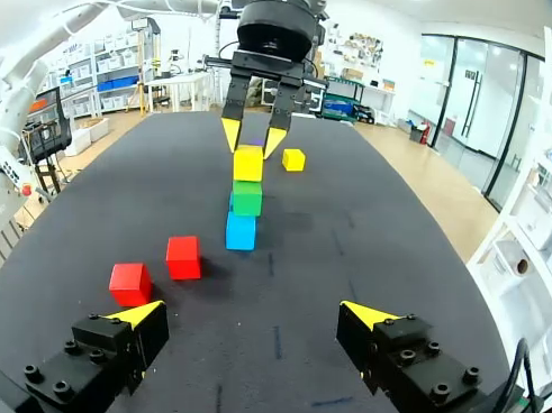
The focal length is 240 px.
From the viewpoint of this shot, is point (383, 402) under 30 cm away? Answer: yes
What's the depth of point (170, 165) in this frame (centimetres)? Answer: 39.9 cm
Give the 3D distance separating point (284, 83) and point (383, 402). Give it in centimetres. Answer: 31.8 cm
